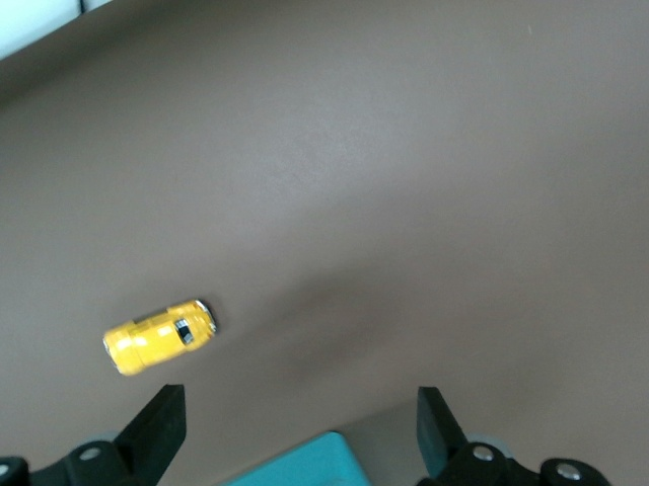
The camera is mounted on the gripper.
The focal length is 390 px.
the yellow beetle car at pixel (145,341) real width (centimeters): 4.6
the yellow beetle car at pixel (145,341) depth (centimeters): 37.9
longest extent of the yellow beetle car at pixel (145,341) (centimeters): 10.5
